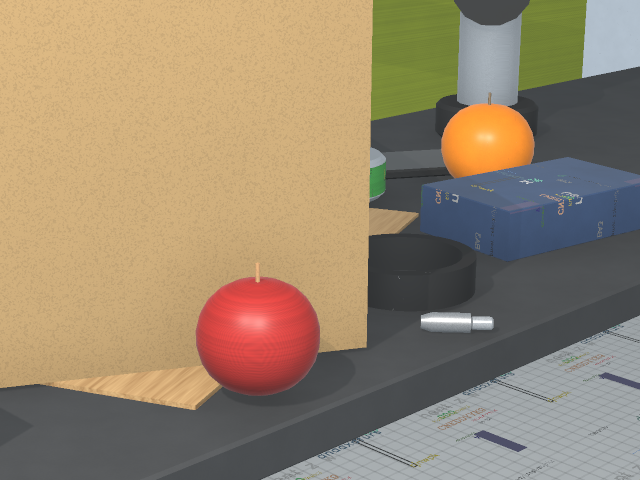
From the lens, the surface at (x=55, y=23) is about 0.684 m away.
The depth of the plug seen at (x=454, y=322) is 0.817 m.
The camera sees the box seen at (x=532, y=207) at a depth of 0.963 m.
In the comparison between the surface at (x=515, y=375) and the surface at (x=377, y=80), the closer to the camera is the surface at (x=377, y=80).
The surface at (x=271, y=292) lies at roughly 0.702 m from the camera.
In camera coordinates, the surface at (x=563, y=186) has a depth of 1.020 m.
